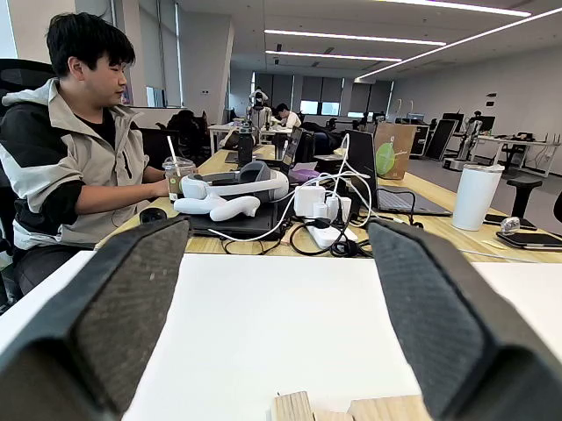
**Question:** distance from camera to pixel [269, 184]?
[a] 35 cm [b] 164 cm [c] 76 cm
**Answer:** [c]

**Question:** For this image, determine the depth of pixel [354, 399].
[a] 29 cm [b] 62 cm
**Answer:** [a]

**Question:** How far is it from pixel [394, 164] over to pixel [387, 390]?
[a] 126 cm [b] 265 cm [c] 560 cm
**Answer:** [a]

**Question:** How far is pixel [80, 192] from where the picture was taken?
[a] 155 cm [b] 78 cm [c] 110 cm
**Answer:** [b]

